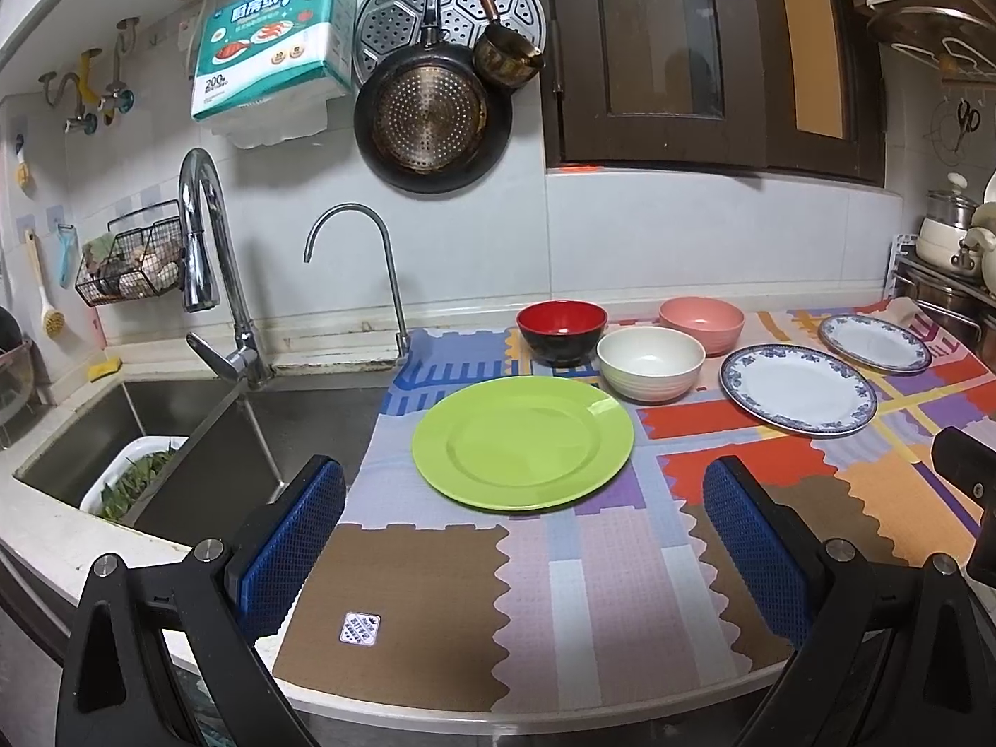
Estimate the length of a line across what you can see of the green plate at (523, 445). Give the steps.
Real span ≈ 20.8 cm
Opposite edges: (411, 444), (633, 444)
Span in the image = 633 − 411 = 222 px
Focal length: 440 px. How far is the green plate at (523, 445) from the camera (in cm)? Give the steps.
Depth = focal length × real span ÷ span in the image = 440 × 20.8 ÷ 222 = 41.2 cm
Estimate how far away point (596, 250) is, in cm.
63.5
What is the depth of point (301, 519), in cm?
7.8
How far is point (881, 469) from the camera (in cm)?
30.6
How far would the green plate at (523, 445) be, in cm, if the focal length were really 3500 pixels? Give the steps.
Depth = focal length × real span ÷ span in the image = 3500 × 20.8 ÷ 222 = 327.9 cm
